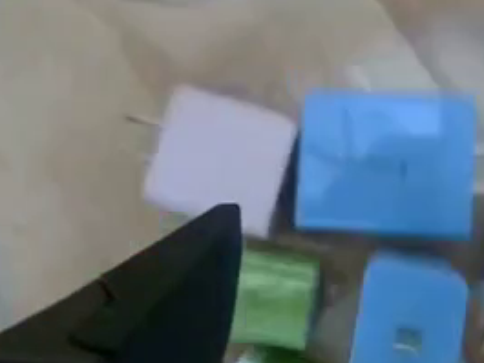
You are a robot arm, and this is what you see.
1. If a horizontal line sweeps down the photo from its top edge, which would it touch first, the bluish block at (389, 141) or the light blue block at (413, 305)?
the bluish block
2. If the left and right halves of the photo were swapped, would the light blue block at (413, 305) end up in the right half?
no
